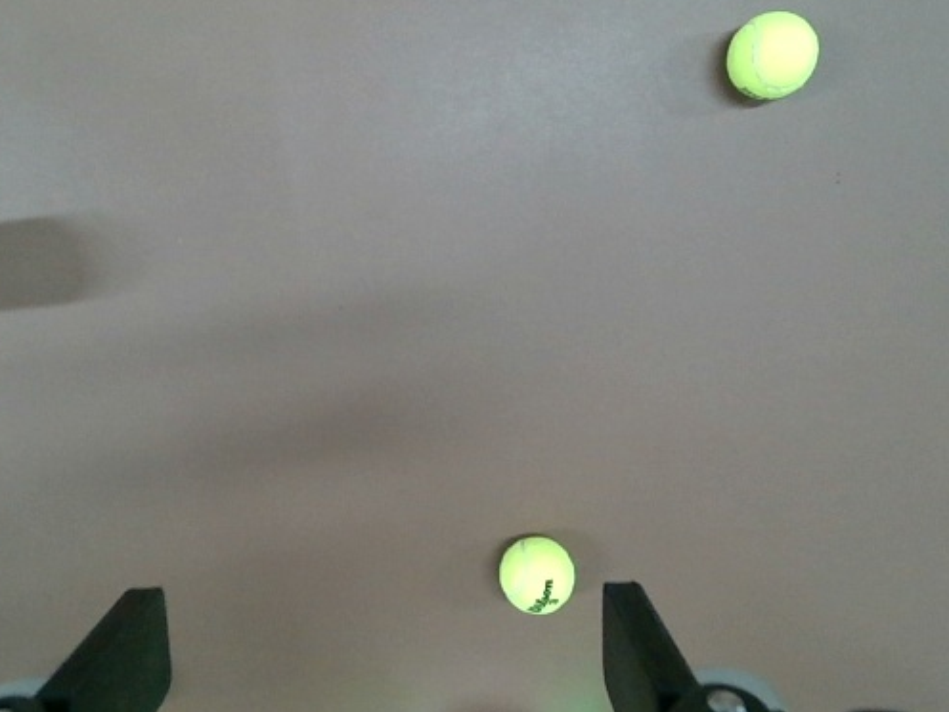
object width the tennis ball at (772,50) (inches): 2.6
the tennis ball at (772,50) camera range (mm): 561
